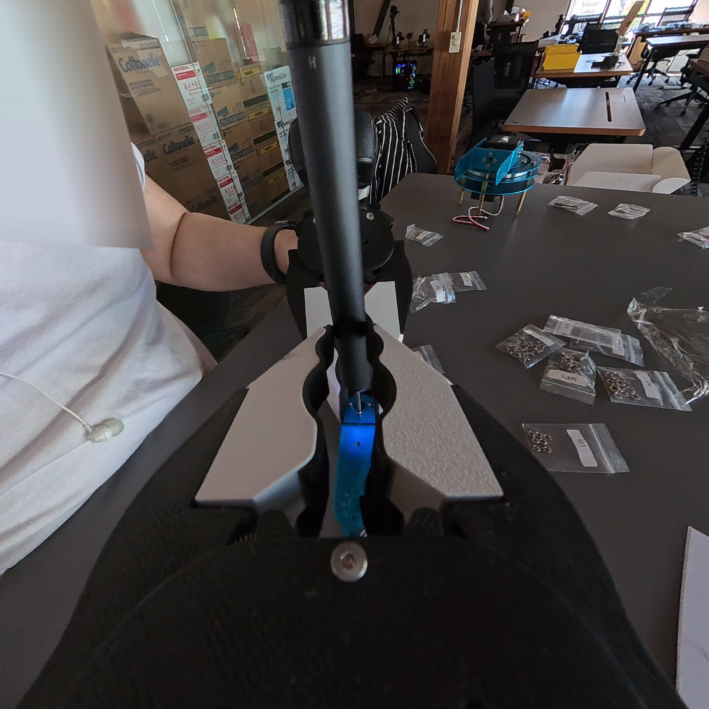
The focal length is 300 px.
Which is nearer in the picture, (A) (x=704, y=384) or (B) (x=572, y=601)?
(B) (x=572, y=601)

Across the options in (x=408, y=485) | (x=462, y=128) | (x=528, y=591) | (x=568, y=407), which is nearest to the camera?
(x=528, y=591)

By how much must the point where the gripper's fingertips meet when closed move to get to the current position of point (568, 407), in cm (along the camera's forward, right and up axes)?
(10.7, 18.9, -5.9)

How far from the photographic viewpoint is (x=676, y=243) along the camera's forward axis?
1.344ft

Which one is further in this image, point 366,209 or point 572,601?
point 366,209

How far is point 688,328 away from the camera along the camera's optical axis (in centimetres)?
30.0

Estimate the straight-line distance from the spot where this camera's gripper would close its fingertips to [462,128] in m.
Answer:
5.742

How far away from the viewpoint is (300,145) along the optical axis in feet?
0.467

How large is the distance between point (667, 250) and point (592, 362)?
0.904ft

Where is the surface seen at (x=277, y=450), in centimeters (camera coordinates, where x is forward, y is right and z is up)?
(7.4, -1.9, -2.4)

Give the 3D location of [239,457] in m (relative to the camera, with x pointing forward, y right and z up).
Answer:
(0.072, -0.028, -0.025)

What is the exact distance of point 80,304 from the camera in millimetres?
227

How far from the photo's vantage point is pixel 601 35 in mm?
3437

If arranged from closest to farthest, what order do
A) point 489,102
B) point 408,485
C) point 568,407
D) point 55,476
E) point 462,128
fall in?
1. point 408,485
2. point 55,476
3. point 568,407
4. point 489,102
5. point 462,128

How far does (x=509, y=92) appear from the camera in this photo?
3198 millimetres

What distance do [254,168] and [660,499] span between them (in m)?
3.459

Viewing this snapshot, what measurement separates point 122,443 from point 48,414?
0.053 m

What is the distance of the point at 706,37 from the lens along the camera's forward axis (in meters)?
4.025

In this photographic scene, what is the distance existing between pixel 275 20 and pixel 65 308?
3786 mm

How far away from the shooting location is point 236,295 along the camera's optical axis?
2204mm

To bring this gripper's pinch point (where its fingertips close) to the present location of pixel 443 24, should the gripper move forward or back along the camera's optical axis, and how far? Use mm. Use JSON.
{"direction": "forward", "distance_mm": 2388}

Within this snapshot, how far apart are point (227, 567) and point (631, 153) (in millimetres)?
1845

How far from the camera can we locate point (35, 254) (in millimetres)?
205

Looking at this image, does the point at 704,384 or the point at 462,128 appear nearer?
the point at 704,384

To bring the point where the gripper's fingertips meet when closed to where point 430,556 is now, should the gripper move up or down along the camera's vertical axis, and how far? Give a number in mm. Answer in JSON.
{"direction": "down", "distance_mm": 48}

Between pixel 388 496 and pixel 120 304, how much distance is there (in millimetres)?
296

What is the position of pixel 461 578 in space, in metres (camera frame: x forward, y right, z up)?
(0.048, 0.017, -0.036)
